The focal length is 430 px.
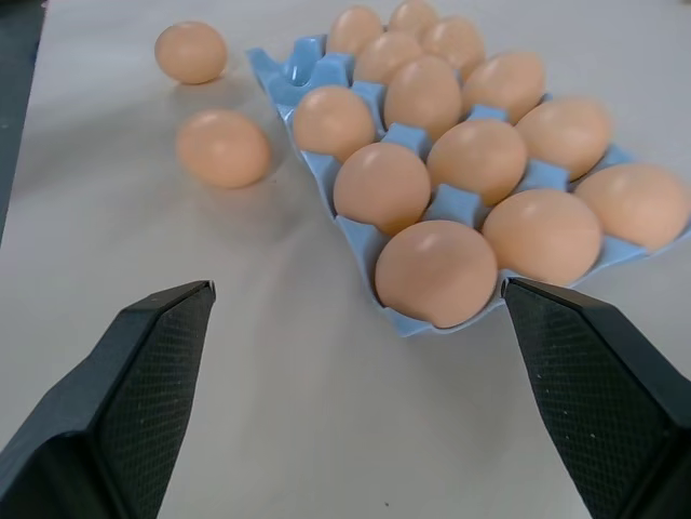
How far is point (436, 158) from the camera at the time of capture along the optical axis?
20.1 cm

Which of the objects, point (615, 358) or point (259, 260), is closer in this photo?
point (615, 358)

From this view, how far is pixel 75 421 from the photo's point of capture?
0.180ft

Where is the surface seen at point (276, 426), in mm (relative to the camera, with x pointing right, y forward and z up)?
(-22, 149, -58)

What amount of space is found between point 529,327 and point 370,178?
0.346 feet

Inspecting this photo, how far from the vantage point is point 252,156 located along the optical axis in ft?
0.738

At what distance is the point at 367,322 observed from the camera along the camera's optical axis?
0.588 ft

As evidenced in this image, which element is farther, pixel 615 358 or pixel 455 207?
pixel 455 207

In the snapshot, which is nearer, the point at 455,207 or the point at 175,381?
the point at 175,381

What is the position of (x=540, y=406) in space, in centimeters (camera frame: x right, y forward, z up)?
(4.1, 8.6, -3.0)

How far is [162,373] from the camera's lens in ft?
0.236

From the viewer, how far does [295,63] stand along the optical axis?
0.971ft

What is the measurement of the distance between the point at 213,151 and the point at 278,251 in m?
0.062

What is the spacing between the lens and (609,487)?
6.5 cm

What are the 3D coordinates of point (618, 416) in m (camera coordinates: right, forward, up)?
(0.042, 0.063, -0.023)

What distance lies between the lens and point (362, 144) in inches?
8.31

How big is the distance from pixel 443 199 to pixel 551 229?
0.148 feet

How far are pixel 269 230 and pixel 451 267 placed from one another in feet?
0.341

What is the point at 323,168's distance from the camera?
202 mm

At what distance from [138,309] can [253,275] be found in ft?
0.412
